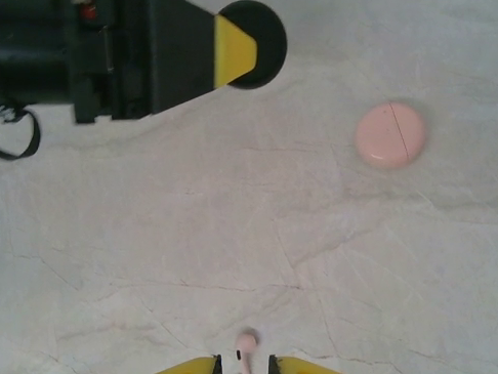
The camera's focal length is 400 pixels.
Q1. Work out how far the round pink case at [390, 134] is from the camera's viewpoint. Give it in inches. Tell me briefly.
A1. The estimated depth of the round pink case at [390, 134] from the camera is 11.4 inches.

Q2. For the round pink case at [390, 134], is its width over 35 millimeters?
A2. Yes.

